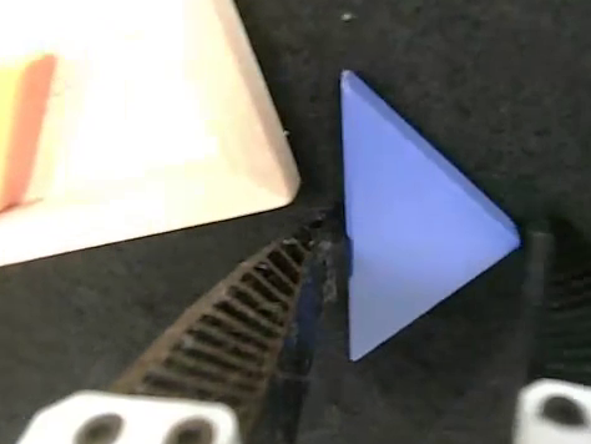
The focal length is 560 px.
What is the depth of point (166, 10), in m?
0.110
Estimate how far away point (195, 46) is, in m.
0.113
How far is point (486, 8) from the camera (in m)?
0.107
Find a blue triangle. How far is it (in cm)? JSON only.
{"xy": [424, 231], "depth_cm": 12.6}
